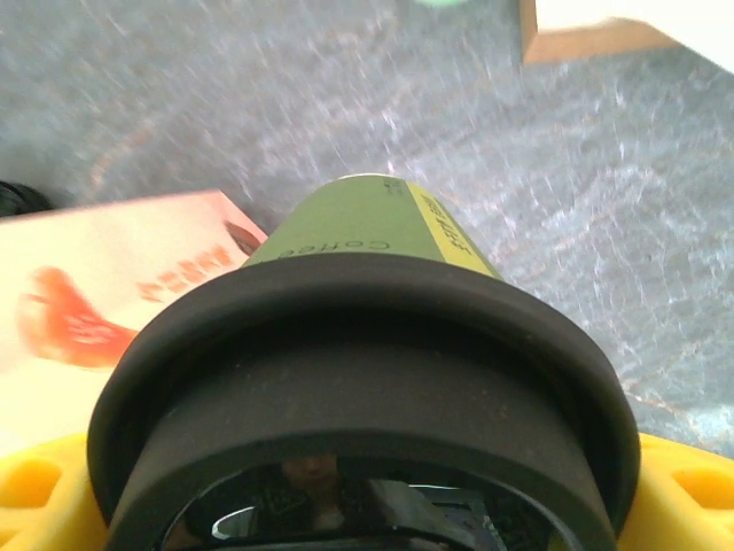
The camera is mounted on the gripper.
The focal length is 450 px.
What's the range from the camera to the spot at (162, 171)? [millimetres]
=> 434 millimetres
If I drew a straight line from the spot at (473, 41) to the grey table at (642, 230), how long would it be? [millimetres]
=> 212 millimetres
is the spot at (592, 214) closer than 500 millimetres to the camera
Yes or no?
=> yes
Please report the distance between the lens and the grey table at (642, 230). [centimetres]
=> 36.4 centimetres
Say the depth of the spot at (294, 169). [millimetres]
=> 411 millimetres
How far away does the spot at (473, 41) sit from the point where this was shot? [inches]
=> 14.9 inches
